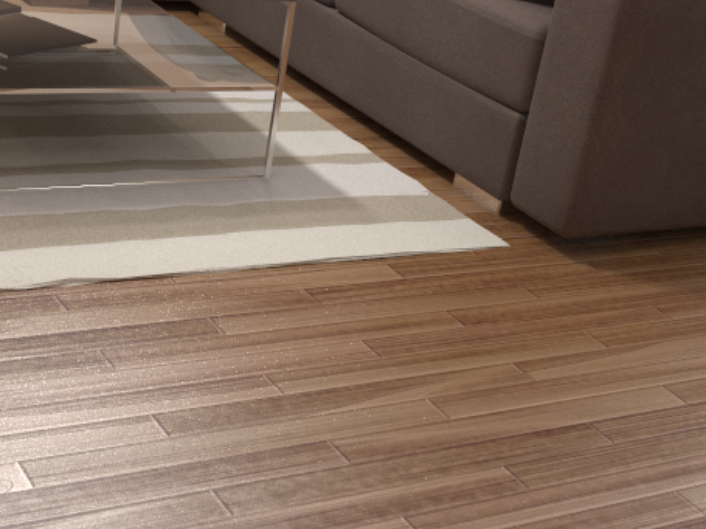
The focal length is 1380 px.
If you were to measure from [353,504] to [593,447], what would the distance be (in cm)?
58

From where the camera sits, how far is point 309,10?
456 cm

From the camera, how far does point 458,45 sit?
3880 millimetres

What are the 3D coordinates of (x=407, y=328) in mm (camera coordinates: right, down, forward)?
(121, 143, 3078)

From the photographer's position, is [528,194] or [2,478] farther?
[528,194]

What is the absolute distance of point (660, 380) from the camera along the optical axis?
305 cm

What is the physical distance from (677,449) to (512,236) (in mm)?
1065

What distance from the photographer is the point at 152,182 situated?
3.59 m

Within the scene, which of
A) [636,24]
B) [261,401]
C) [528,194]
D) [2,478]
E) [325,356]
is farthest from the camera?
[528,194]

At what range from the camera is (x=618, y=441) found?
276 cm

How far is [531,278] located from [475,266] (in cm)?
14

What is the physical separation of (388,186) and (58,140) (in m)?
0.93

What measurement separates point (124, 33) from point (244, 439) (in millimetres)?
1755

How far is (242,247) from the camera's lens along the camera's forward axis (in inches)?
131

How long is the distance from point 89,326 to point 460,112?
1.49 meters

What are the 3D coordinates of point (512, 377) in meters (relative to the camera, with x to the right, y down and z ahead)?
(0.34, 0.24, 2.94)

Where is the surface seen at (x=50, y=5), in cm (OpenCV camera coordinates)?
(-89, -76, 405)

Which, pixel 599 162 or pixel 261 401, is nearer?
pixel 261 401

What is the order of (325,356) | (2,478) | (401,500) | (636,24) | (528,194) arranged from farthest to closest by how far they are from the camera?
(528,194) > (636,24) > (325,356) > (401,500) > (2,478)

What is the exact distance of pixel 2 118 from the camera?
386cm

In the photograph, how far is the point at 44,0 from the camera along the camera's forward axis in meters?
4.09

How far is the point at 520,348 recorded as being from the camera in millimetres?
3083

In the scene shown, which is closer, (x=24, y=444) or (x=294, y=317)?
(x=24, y=444)
